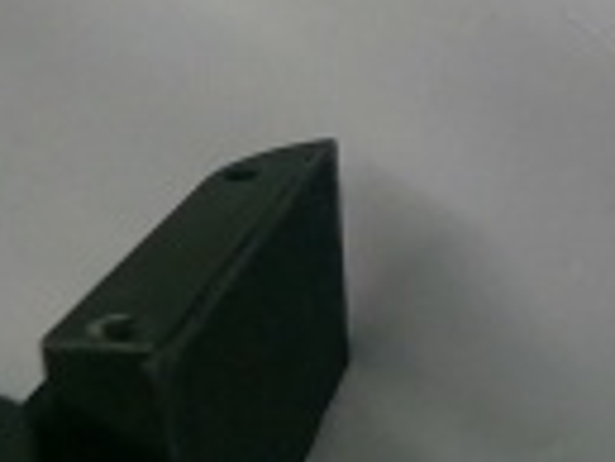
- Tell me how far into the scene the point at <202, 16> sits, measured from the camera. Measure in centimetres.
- 12.9 centimetres.
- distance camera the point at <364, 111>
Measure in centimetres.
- 11.8 centimetres.
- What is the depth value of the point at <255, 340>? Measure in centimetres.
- 7.6 centimetres.
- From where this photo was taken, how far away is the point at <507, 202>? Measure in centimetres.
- 10.9 centimetres.
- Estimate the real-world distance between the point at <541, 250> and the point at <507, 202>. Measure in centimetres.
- 0.7 centimetres.
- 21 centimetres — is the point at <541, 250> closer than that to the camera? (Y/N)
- Y.
